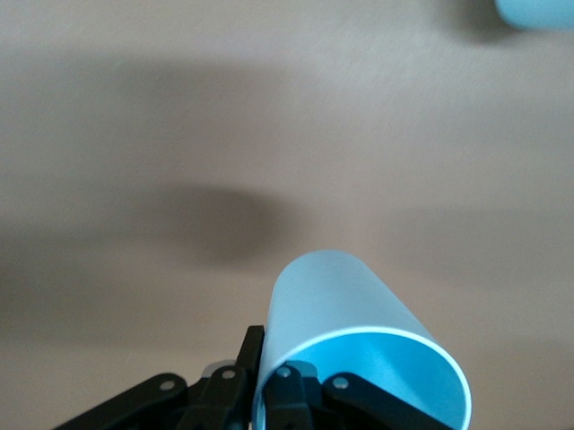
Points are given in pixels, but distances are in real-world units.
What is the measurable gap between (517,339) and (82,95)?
449mm

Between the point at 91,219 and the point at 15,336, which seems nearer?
the point at 91,219

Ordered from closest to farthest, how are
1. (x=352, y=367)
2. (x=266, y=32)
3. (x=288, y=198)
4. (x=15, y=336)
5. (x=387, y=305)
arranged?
(x=387, y=305) → (x=352, y=367) → (x=266, y=32) → (x=288, y=198) → (x=15, y=336)

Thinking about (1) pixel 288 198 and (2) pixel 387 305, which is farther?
(1) pixel 288 198

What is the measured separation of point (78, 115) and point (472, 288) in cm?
36.3

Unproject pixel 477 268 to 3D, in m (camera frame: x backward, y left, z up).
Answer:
(-0.313, -0.171, -0.047)

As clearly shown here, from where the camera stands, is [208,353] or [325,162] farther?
[208,353]

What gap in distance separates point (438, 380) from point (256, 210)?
0.19 meters

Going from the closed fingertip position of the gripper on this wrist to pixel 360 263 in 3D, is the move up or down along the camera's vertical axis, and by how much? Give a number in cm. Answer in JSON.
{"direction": "up", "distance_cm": 3.5}

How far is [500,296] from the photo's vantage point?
326 millimetres

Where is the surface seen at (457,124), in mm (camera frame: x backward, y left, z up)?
(-262, -128, 70)

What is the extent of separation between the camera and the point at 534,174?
27.9 cm

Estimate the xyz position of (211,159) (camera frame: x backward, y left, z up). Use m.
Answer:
(-0.271, 0.061, 0.044)

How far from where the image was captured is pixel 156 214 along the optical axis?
289mm

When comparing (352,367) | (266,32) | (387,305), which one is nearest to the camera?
(387,305)

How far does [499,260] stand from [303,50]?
0.25 metres

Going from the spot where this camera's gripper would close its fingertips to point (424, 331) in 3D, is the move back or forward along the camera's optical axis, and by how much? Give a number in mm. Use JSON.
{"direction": "back", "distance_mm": 44}

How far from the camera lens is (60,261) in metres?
0.31

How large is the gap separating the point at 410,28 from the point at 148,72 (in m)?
0.19

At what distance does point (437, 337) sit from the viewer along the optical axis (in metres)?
0.34

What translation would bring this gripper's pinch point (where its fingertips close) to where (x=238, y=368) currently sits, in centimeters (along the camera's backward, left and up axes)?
(4.5, 0.7, 0.7)

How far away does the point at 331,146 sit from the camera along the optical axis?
26.8cm

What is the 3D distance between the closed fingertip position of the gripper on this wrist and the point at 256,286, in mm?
155

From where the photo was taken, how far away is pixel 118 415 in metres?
0.10

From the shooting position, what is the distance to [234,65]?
0.802 feet

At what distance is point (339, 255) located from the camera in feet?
0.61

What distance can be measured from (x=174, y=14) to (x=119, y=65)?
0.05 metres
